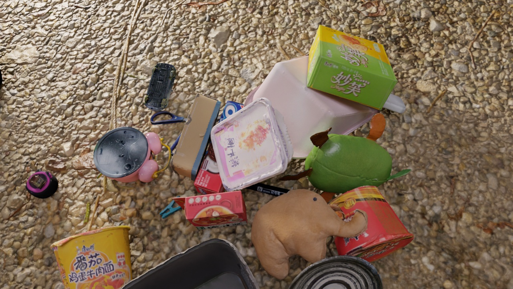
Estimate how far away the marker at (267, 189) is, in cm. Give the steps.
Opposite edges: (245, 187), (289, 190)
Actual size across the line of sight ~ 9.1 cm
Apparent size = sqrt((289 - 245)**2 + (190 - 187)**2) = 44 px
Focal length ~ 370 px
Distance from the camera = focal length * actual size / apparent size = 370 * 9.1 / 44 = 76.5 cm
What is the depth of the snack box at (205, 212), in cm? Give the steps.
Opposite edges: (174, 201), (242, 194)
Actual size across the line of sight ~ 13.0 cm
Apparent size = sqrt((242 - 174)**2 + (201 - 194)**2) = 68 px
Distance from the camera = focal length * actual size / apparent size = 370 * 13.0 / 68 = 70.7 cm
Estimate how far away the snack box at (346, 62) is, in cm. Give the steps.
Opposite edges: (308, 54), (396, 82)
Actual size across the line of sight ~ 19.5 cm
Apparent size = sqrt((396 - 308)**2 + (82 - 54)**2) = 92 px
Distance from the camera = focal length * actual size / apparent size = 370 * 19.5 / 92 = 78.4 cm
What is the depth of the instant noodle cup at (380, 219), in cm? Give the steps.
Opposite edges: (348, 190), (383, 257)
Actual size across the line of sight ~ 13.7 cm
Apparent size = sqrt((383 - 348)**2 + (257 - 190)**2) = 76 px
Distance from the camera = focal length * actual size / apparent size = 370 * 13.7 / 76 = 66.7 cm
